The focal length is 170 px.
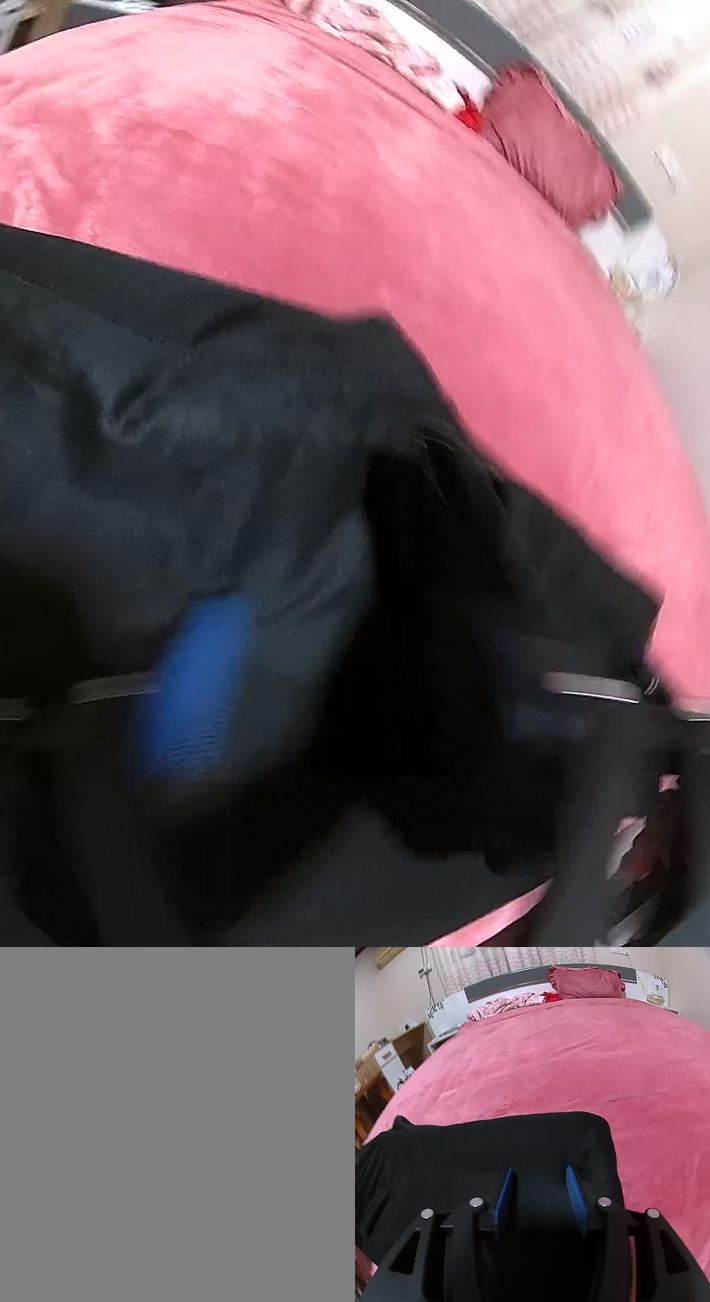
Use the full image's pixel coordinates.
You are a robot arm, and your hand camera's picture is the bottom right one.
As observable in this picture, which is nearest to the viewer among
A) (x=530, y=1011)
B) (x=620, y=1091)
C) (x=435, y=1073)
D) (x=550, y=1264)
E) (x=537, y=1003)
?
(x=550, y=1264)

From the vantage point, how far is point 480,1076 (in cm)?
30.4

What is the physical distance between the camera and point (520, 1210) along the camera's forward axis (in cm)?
10.3

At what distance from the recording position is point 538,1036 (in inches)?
15.47

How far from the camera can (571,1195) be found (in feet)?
0.316

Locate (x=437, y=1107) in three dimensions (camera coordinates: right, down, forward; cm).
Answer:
(-17.6, -3.3, 27.3)

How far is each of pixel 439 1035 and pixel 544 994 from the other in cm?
118.6

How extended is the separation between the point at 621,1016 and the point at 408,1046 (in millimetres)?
2202

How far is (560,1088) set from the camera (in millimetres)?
219

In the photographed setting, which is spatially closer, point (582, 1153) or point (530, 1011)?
point (582, 1153)

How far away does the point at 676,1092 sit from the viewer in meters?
0.171

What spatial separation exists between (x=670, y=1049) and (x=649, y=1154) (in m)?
0.316

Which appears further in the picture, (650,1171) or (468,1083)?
(468,1083)

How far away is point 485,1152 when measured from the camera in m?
0.150

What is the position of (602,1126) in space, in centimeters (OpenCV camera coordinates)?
(6.2, 0.2, 13.9)

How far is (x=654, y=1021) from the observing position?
429 mm

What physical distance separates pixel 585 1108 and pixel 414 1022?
2.377m
